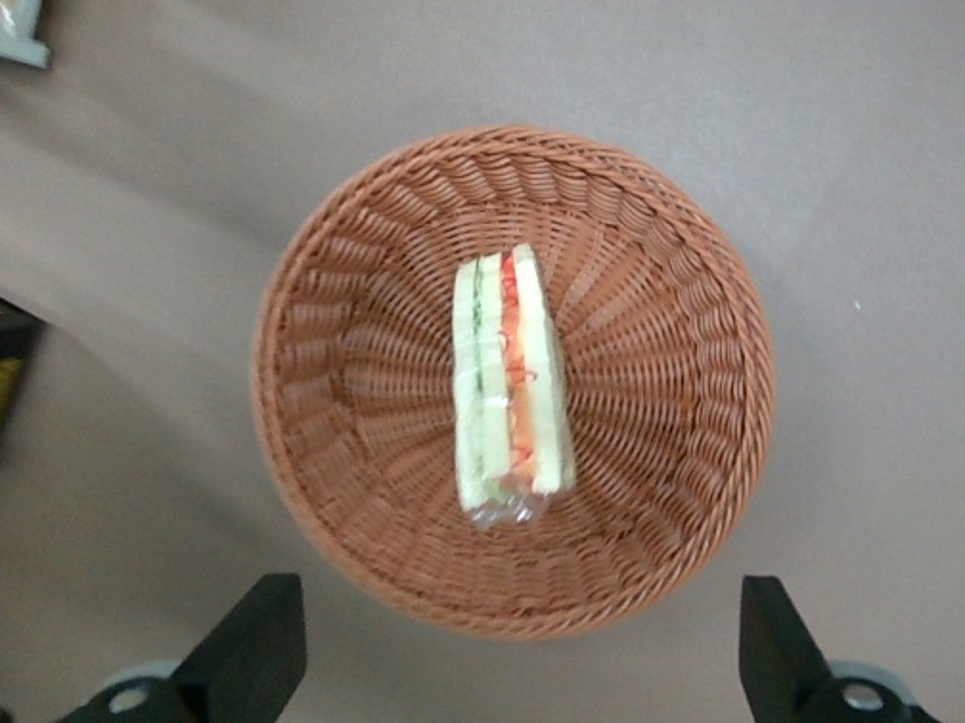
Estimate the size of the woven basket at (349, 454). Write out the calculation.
Actual size ≈ 28.9 cm
Edges: (262, 319), (767, 445)
Apparent size = √((767 - 262)² + (445 - 319)²) = 520 px
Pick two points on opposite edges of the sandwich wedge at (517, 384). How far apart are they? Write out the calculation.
Actual size ≈ 5.6 cm
Edges: (453, 390), (563, 380)
Apparent size = √((563 - 453)² + (390 - 380)²) = 110 px
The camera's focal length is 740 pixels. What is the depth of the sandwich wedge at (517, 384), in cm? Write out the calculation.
Distance = focal length × actual size / apparent size = 740 × 5.6 / 110 = 37.7 cm
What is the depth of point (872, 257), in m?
0.445
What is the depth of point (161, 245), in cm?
46.4
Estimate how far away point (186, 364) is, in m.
0.477
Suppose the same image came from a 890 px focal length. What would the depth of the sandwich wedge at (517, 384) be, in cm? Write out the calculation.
Distance = focal length × actual size / apparent size = 890 × 5.6 / 110 = 45.3 cm
